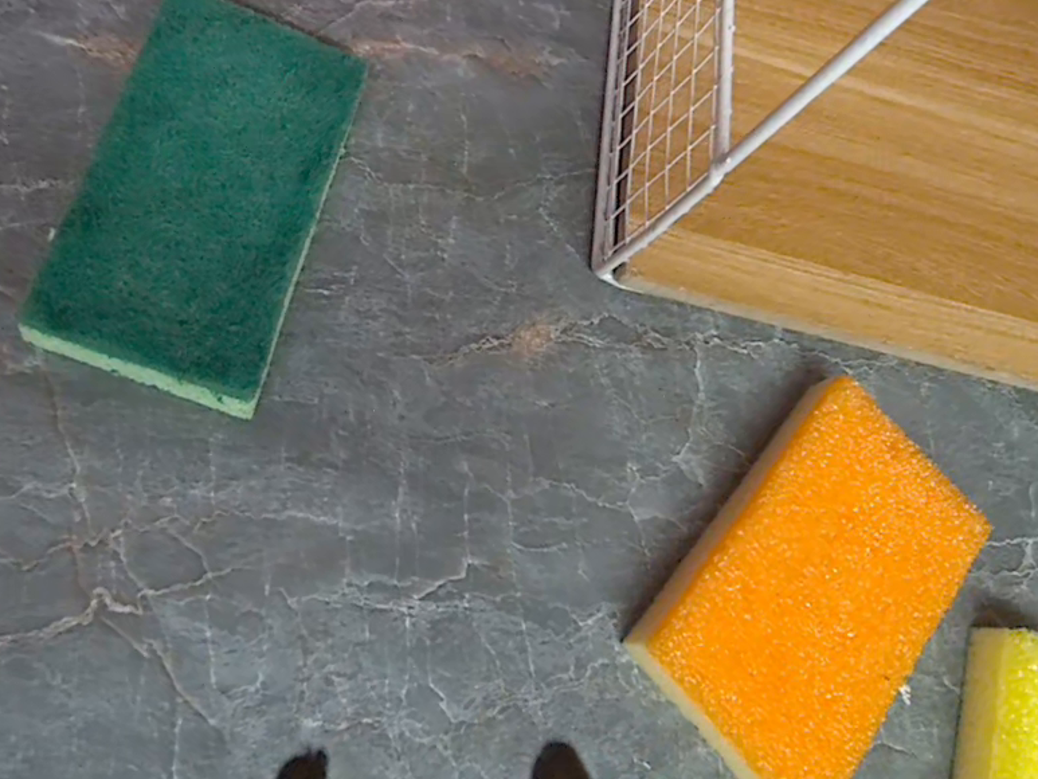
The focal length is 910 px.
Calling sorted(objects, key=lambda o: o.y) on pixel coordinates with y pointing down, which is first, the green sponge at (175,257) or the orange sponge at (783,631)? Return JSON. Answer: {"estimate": "the green sponge"}
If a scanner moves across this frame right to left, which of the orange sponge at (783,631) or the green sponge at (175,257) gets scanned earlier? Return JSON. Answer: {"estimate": "the orange sponge"}
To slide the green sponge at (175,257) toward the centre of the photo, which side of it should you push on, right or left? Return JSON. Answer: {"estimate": "left"}
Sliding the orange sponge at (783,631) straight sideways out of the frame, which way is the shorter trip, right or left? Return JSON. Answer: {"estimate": "right"}
